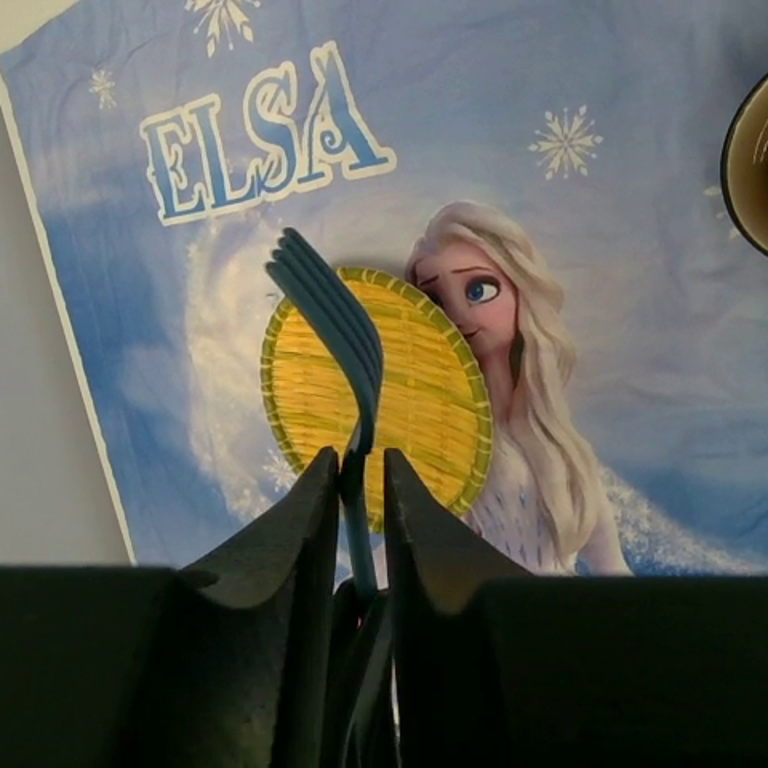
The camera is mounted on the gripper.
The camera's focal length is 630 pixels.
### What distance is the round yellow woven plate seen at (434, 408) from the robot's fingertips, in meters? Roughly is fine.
roughly 0.23 meters

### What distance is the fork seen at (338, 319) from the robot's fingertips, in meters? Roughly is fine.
roughly 0.04 meters

